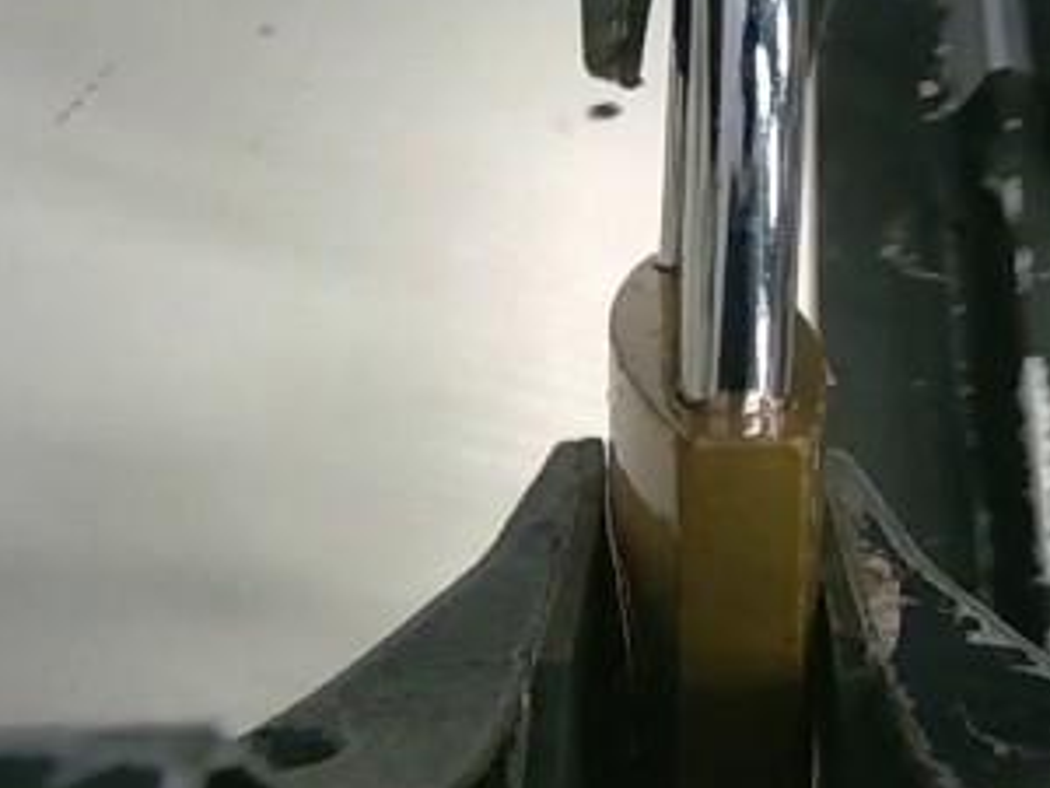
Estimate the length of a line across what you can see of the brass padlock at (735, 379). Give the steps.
Real size ~ 1.5 cm
Edges: (614, 379), (824, 379)
Size in the image = 824 - 614 = 210 px
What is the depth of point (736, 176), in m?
0.087
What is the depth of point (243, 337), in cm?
20.6
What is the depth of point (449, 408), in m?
0.214
